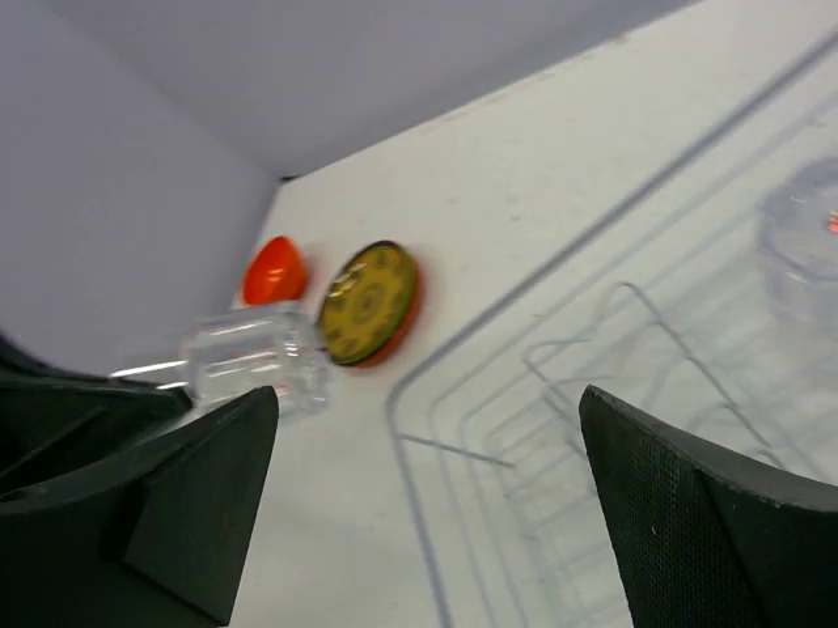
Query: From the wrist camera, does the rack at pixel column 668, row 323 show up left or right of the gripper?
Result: right
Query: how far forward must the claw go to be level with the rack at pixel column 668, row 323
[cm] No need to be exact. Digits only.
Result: 15
